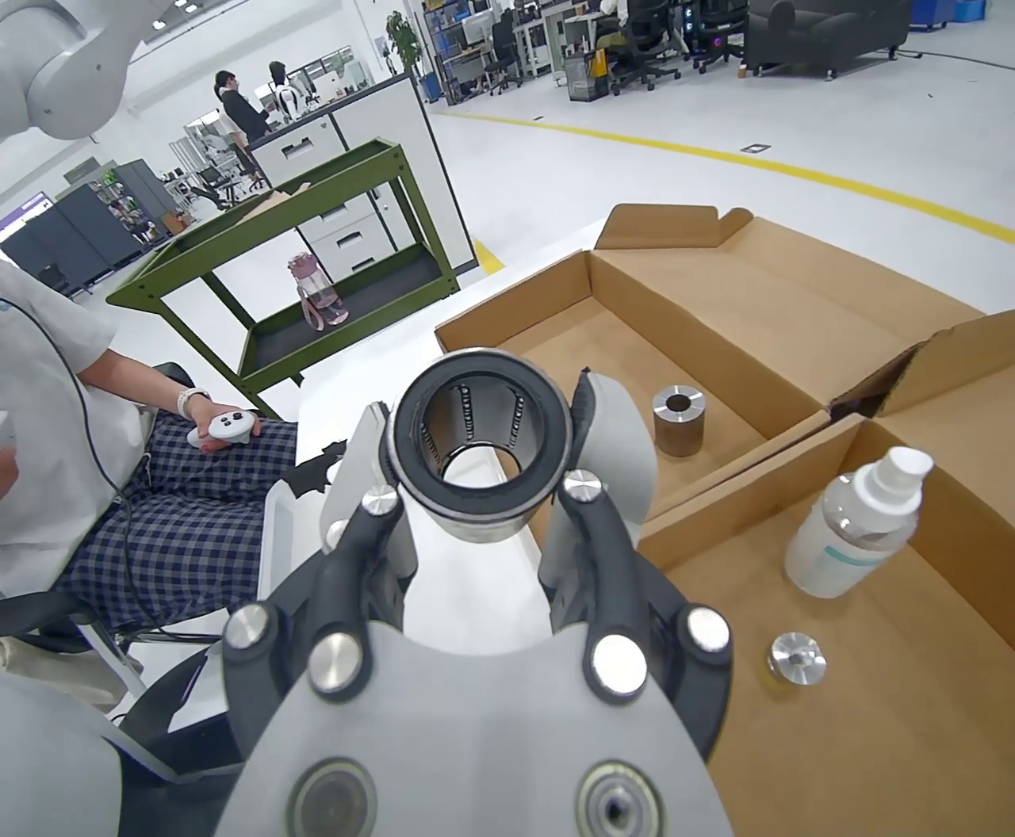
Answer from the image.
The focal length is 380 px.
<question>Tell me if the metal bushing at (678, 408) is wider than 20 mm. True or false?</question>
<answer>true</answer>
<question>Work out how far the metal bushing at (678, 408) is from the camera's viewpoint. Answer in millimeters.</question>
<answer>304 mm</answer>
